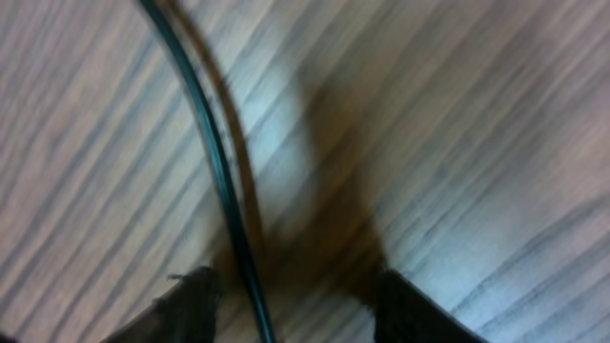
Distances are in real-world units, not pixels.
**Question:** Distance of pixel <563, 144> relative to pixel <432, 277>? Roughly is fine. Use a full sentence.
**Answer:** The straight-line distance between pixel <432, 277> and pixel <563, 144> is 5 centimetres.

**Question:** How far would I have to move to get from pixel <483, 175> to pixel <513, 311> in a straight line? Roughly is fine. Use a full sentence.
**Answer:** The actual distance between pixel <483, 175> and pixel <513, 311> is close to 4 centimetres.

**Question:** Depth to pixel <171, 103>, please. Roughly is fine. Use a full sentence.
**Answer:** From the viewpoint of this photo, pixel <171, 103> is 9 centimetres away.

**Question:** Pixel <326, 110> is how far from the camera? Roughly is fine. Use a full sentence.
**Answer:** The camera is separated from pixel <326, 110> by 9 centimetres.

**Question:** Please report the distance between the lens and pixel <483, 175>. Roughly is fine. Use a full sentence.
**Answer:** Looking through the camera, pixel <483, 175> is about 9 centimetres away.

**Question:** Could you estimate how far pixel <355, 280> is from the camera? Roughly is fine. Use a full sentence.
**Answer:** The z-distance from the camera to pixel <355, 280> is 10 centimetres.

**Question:** Camera distance of pixel <513, 311>? Roughly is fine. Use a full sentence.
**Answer:** The distance from the camera to pixel <513, 311> is 9 centimetres.

